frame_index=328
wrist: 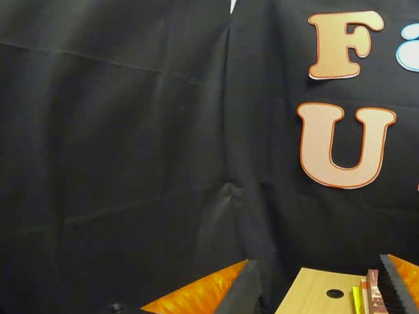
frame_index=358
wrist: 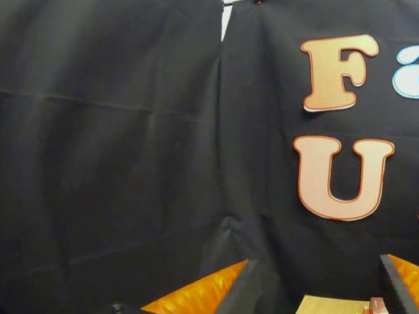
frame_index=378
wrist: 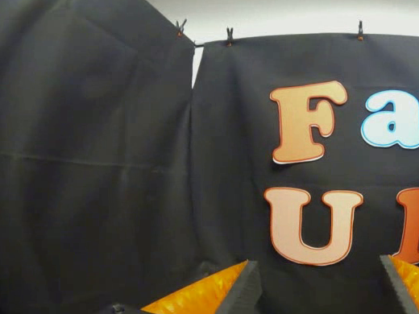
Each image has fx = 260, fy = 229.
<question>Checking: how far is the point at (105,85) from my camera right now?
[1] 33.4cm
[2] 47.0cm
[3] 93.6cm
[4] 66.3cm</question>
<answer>[4] 66.3cm</answer>
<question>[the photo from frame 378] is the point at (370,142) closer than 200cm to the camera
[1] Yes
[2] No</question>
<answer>[1] Yes</answer>
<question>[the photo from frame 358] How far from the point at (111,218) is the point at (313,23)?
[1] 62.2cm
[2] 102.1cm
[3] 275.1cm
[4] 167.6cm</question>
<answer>[2] 102.1cm</answer>
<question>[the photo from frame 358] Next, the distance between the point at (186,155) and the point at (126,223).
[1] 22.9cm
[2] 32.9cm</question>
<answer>[2] 32.9cm</answer>
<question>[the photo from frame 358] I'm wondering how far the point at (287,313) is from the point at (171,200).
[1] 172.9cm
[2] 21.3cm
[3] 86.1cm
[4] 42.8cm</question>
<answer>[3] 86.1cm</answer>
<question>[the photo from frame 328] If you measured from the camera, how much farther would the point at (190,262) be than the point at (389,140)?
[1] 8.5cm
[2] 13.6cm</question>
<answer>[2] 13.6cm</answer>
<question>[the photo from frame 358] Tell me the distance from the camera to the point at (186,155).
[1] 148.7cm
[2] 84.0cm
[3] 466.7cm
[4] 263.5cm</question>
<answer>[2] 84.0cm</answer>
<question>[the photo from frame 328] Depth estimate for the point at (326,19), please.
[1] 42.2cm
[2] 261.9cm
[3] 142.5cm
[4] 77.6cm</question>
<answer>[4] 77.6cm</answer>
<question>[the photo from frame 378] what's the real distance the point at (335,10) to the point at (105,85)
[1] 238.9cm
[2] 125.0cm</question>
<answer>[2] 125.0cm</answer>
